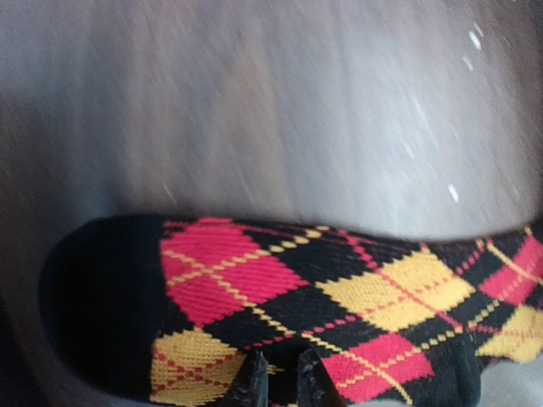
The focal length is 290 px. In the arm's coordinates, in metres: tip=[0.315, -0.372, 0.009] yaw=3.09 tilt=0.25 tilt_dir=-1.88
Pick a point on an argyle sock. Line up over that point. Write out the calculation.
Argyle sock: pixel (155, 303)
Going straight down, the gripper lands at: (281, 360)
Gap right in the picture ≈ -0.039 m
Gap up in the picture ≈ 0.026 m
Picture right, in the arm's axes = (cos(yaw), sin(yaw)) = (cos(3.09), sin(3.09)) = (-0.999, 0.052)
Picture up, in the arm's axes = (-sin(yaw), cos(yaw)) = (-0.052, -0.999)
Move = gap right × picture right + gap up × picture up = -0.039 × (-0.999, 0.052) + 0.026 × (-0.052, -0.999) = (0.038, -0.028) m
Goal = tip + move = (0.315, -0.372) + (0.038, -0.028) = (0.353, -0.400) m
Distance to move = √(0.038² + (-0.028)²) = 0.047 m
Lined up before the move (within 0.02 m)? 0.047 ≥ 0.02, so no
